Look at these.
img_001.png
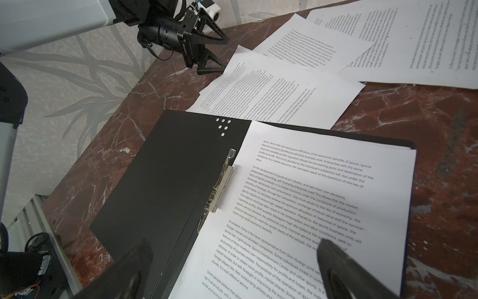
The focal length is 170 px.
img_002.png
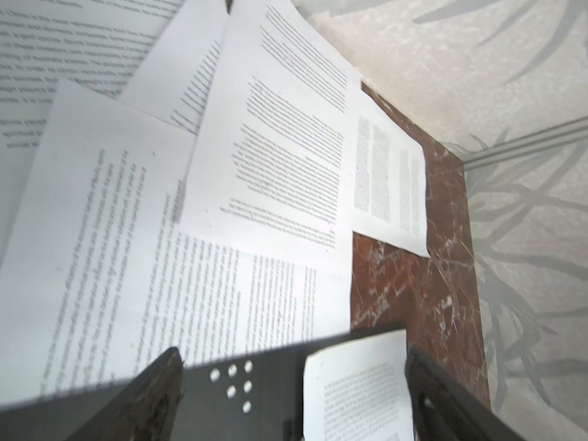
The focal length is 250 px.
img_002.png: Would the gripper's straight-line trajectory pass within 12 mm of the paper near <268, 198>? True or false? False
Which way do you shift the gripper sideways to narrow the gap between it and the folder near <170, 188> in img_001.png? Left
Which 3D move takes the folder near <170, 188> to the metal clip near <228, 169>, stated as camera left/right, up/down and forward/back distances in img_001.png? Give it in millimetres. Right: 111 mm; up: 39 mm; back: 58 mm
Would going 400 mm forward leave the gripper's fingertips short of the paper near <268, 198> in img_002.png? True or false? False
